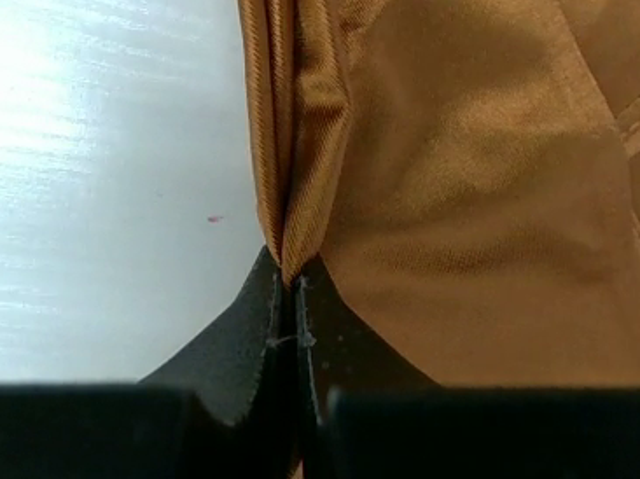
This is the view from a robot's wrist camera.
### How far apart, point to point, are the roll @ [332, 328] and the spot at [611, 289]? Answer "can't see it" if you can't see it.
can't see it

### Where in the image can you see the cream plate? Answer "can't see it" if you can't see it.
can't see it

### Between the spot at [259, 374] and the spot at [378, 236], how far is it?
8.5 cm

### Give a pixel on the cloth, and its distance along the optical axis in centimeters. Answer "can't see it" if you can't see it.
[495, 69], 15.9 cm

